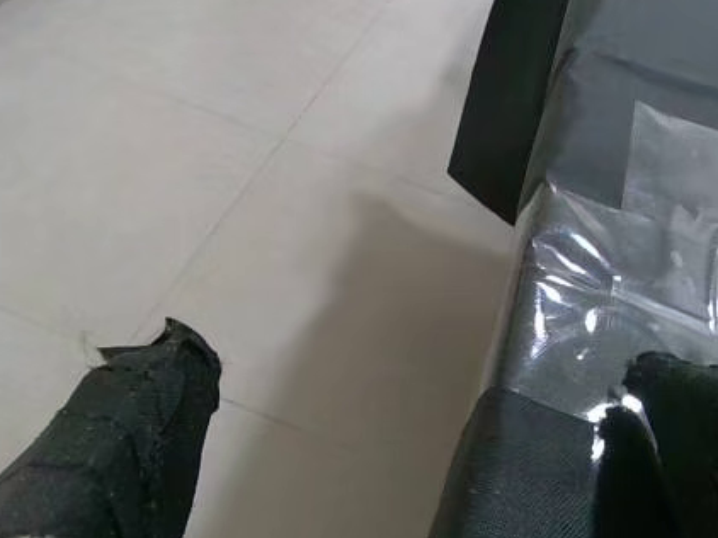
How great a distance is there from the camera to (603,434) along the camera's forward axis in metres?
0.11

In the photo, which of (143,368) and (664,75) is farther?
(664,75)

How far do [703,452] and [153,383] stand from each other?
0.218 feet

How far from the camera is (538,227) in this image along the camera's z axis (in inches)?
5.91

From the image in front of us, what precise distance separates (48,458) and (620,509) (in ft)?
0.26

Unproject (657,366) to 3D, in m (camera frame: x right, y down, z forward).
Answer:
(0.042, 0.014, 0.097)

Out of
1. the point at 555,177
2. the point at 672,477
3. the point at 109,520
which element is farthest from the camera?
the point at 555,177

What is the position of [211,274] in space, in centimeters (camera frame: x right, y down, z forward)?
(-21.2, 1.0, 102.0)

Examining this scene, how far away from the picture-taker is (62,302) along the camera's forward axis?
0.97 metres

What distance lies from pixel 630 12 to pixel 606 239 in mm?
156

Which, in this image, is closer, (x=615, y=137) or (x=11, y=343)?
(x=615, y=137)

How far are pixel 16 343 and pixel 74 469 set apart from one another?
0.95 m

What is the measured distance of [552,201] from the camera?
0.16 meters

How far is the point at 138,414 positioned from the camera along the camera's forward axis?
75 millimetres

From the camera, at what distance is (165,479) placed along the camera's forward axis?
3.15 inches

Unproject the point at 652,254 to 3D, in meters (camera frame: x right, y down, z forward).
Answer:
(0.063, -0.003, 0.148)

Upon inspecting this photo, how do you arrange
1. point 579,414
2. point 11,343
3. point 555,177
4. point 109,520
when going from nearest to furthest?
point 109,520
point 579,414
point 555,177
point 11,343

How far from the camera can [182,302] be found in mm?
984

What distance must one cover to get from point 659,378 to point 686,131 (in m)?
0.13

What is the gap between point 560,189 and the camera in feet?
0.54

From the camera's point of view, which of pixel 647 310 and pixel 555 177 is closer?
pixel 647 310

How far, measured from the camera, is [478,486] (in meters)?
0.11
